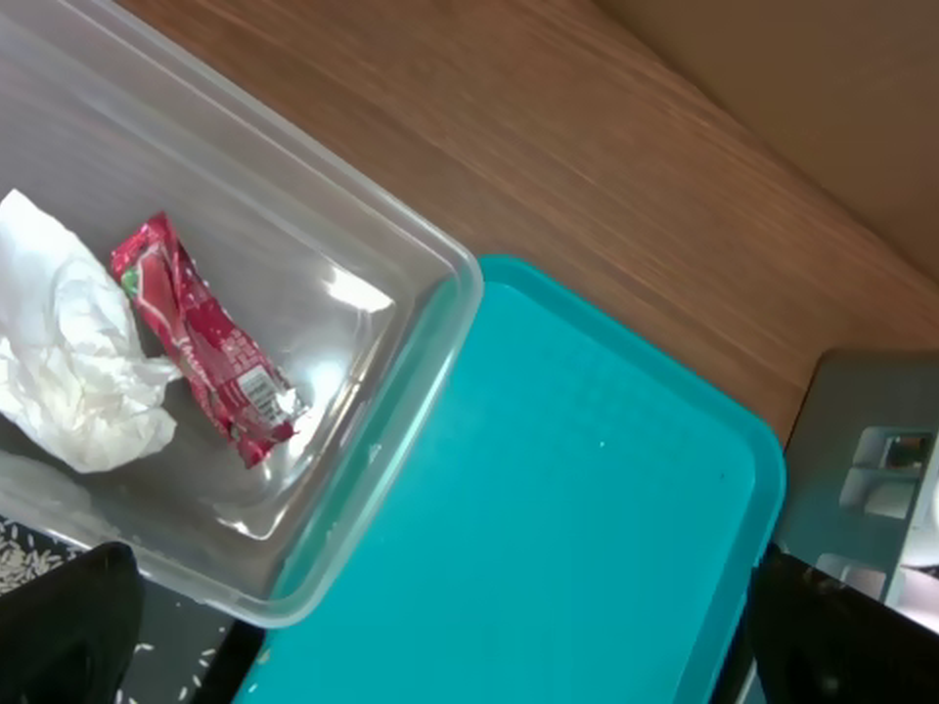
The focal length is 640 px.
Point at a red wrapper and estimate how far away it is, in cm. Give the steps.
Location: (204, 343)
Edges: (129, 238), (280, 443)
Size in pixels = sqrt((280 - 129)^2 + (443 - 238)^2) = 255 px
Actual size: about 13.0 cm
Distance from the camera = focal length * actual size / size in pixels = 640 * 13.0 / 255 = 32.6 cm
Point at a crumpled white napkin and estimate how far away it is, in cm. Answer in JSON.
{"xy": [45, 331], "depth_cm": 29.2}
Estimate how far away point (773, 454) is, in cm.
46.0
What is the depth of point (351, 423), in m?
0.370
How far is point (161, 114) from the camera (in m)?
0.338
